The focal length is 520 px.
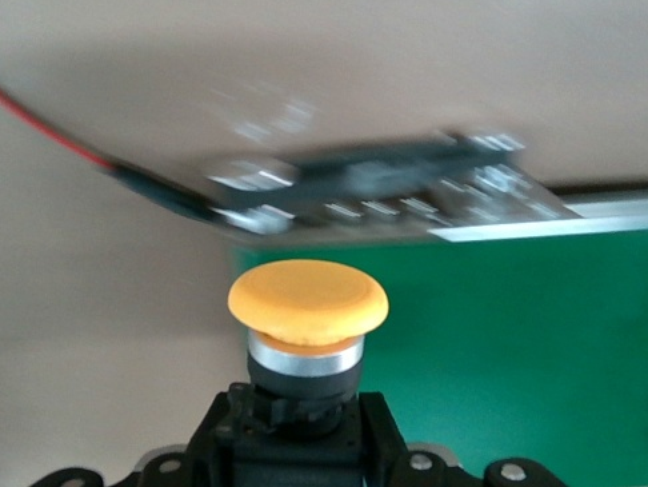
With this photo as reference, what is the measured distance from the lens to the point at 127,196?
257mm

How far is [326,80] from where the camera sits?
236mm

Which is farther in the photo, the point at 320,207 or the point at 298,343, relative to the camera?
the point at 320,207

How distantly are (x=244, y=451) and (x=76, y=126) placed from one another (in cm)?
18.3

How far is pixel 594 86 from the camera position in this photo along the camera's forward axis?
0.789 feet

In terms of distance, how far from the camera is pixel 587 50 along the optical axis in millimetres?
233

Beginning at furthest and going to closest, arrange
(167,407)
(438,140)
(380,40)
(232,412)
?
1. (167,407)
2. (438,140)
3. (380,40)
4. (232,412)

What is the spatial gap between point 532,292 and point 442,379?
5.4 cm

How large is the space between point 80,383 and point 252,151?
0.576 feet

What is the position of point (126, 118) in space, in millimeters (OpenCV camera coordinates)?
(-92, -59, 240)

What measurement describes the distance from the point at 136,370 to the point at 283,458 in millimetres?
206

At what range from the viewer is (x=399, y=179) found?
0.671ft

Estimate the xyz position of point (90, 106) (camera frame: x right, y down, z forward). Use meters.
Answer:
(-0.108, -0.063, 0.237)

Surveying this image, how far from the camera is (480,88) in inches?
9.43

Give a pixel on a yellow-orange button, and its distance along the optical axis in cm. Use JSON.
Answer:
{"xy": [306, 302], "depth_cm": 12.8}

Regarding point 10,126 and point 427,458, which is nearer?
point 427,458

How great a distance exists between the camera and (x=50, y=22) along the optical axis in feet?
0.724

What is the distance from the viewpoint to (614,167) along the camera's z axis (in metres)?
0.259
